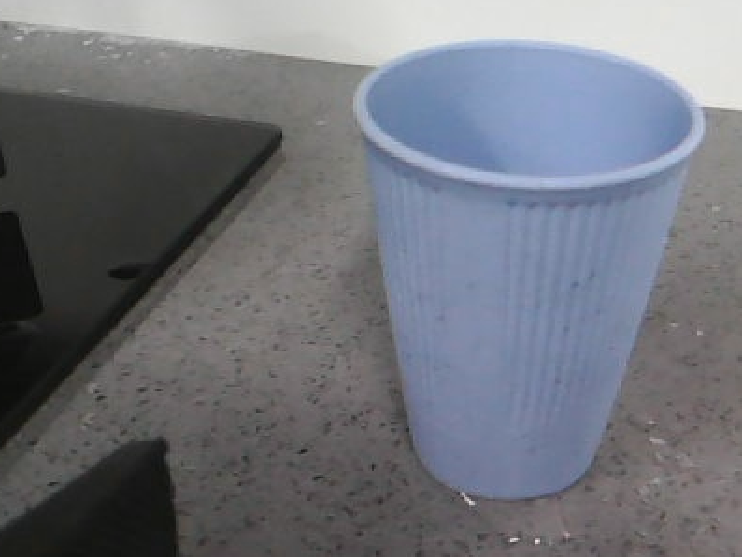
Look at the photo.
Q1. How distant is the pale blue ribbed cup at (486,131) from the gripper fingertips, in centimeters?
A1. That's about 15.0 cm.

